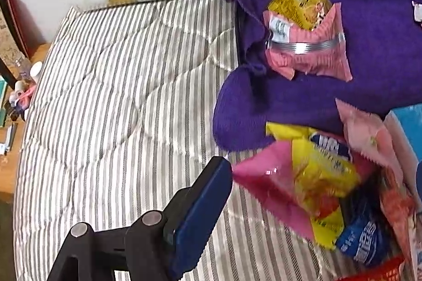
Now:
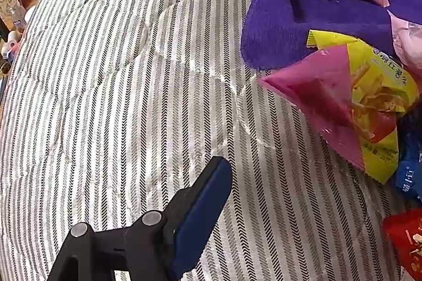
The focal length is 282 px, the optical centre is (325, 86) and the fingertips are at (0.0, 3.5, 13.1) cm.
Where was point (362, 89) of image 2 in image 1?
[302, 181]
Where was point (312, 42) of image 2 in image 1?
[270, 132]
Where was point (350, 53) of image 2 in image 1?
[293, 152]
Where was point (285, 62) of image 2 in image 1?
[250, 146]
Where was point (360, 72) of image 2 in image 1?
[301, 168]
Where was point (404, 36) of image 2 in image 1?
[349, 125]
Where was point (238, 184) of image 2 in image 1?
[214, 245]
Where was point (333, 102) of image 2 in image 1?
[282, 190]
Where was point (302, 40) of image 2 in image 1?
[262, 129]
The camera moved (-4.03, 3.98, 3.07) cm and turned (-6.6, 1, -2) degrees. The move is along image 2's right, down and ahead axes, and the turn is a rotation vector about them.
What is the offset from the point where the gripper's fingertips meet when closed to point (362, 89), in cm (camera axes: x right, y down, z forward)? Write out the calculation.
Match in image 1: (302, 181)
Lens distortion: small
Without the rotation = (302, 181) rotated by (6.6, -1, 2) degrees = (295, 145)
Disparity in x = 295 - 362 = -67 px
Pixels from centre = 295 - 325 = -30 px
Depth = (focal length · move right - pixels from centre · move ahead) / disparity = (282 · (-4.03) - (-30) · 3.07) / (-67) = (-1136.46 - (-92.1)) / (-67) = -1044.36 / (-67) = 15.6 cm
Right of the camera = (x - centre x) · depth / focal length = (362 - 325) · 15.6 / 282 = 2.0 cm
Down from the camera = (y - centre y) · depth / focal length = (89 - 86) · 15.6 / 282 = 0.2 cm
From the fingertips = (right, down, depth) - fingertips = (2.0, 0.2, 15.6) - (0.0, 3.5, 13.1) = (2.0, -3.3, 2.5) cm
Between the fingers? no
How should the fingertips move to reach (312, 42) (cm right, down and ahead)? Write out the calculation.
Match in image 1: (270, 132)
Lens distortion: small
Without the rotation = (270, 132) rotated by (6.6, -1, 2) degrees = (265, 97)
Disparity in y = 97 - 42 = 55 px
Pixels from centre = 97 - 86 = 11 px
Depth = (focal length · move down - pixels from centre · move ahead) / disparity = (282 · 3.98 - 11 · 3.07) / 55 = (1122.36 - 33.77) / 55 = 1088.59 / 55 = 19.8 cm
Right of the camera = (x - centre x) · depth / focal length = (312 - 325) · 19.8 / 282 = -0.9 cm
Down from the camera = (y - centre y) · depth / focal length = (42 - 86) · 19.8 / 282 = -3.1 cm
From the fingertips = (right, down, depth) - fingertips = (-0.9, -3.1, 19.8) - (0.0, 3.5, 13.1) = (-0.9, -6.6, 6.7) cm
Between the fingers? no
